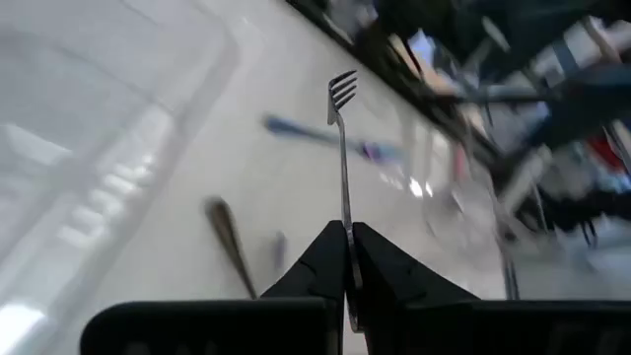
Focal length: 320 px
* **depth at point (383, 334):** 7 cm
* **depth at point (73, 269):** 20 cm
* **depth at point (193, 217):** 26 cm
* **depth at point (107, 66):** 26 cm
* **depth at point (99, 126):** 24 cm
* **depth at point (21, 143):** 20 cm
